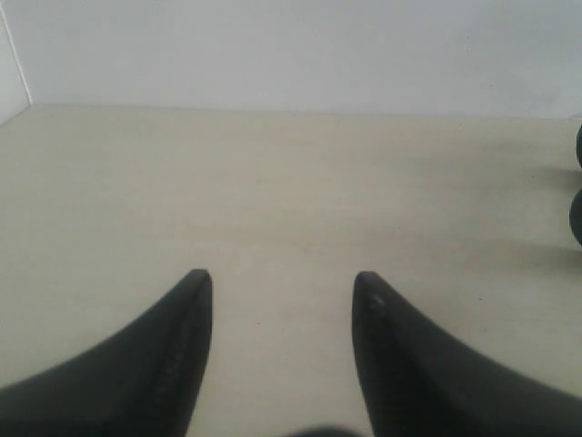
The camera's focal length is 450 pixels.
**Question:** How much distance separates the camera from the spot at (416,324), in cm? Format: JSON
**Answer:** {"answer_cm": 9.1}

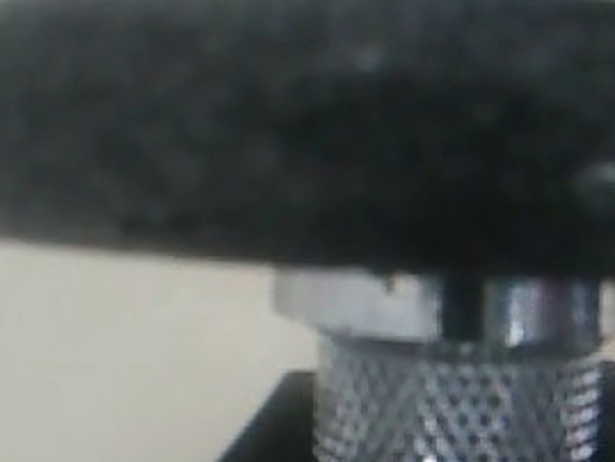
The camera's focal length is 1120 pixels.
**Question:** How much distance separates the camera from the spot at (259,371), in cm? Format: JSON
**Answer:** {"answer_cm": 20.4}

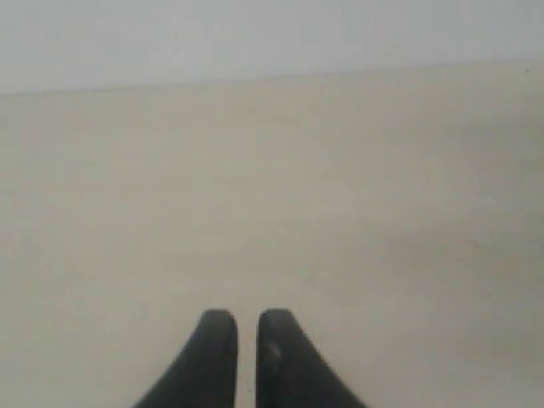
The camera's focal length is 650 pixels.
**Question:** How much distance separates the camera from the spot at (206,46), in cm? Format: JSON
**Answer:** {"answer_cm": 64.2}

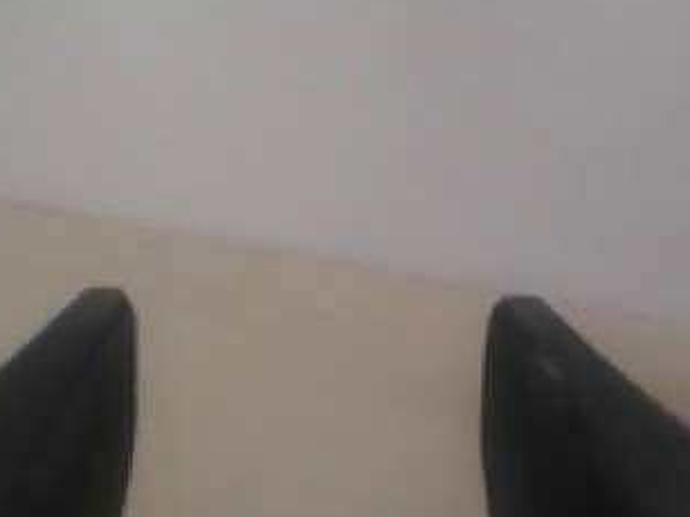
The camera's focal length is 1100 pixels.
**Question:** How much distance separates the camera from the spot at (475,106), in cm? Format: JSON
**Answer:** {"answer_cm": 65.9}

